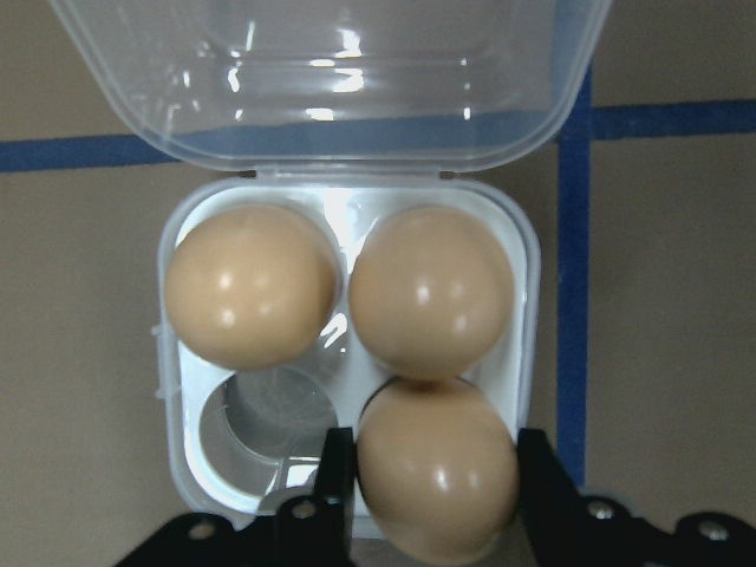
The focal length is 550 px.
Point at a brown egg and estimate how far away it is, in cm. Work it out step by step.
Location: (251, 278)
Endpoints: (164, 287), (336, 287)
Apparent span = 336 - 164 = 172 px
Real span ≈ 4.1 cm
Depth = focal length × real span / apparent span = 550 × 4.1 / 172 = 13.1 cm
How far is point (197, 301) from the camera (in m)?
0.125
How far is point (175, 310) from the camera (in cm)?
12.8
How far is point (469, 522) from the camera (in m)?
0.122
